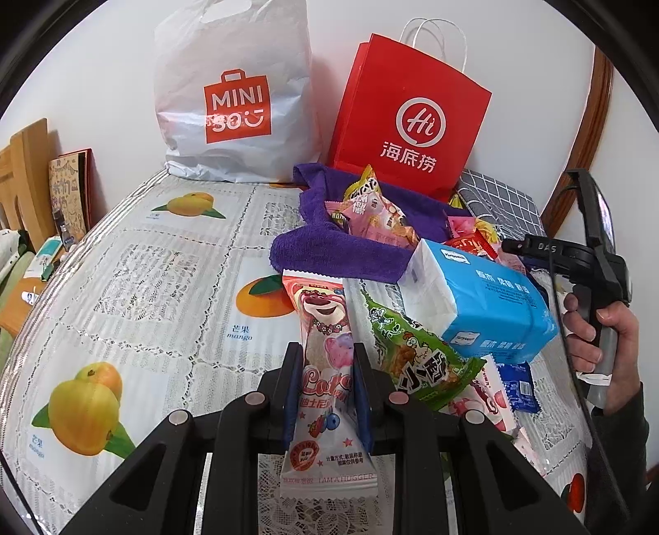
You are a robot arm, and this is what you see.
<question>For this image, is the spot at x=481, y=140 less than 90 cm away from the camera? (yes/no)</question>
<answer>Yes</answer>
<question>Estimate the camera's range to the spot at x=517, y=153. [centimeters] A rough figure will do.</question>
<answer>43 cm</answer>
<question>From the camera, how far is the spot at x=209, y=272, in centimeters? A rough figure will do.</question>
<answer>19 cm</answer>
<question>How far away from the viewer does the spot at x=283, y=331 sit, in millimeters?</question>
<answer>168 mm</answer>
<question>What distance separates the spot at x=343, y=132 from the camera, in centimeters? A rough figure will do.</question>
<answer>33 cm</answer>
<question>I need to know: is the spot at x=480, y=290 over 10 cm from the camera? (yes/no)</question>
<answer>Yes</answer>
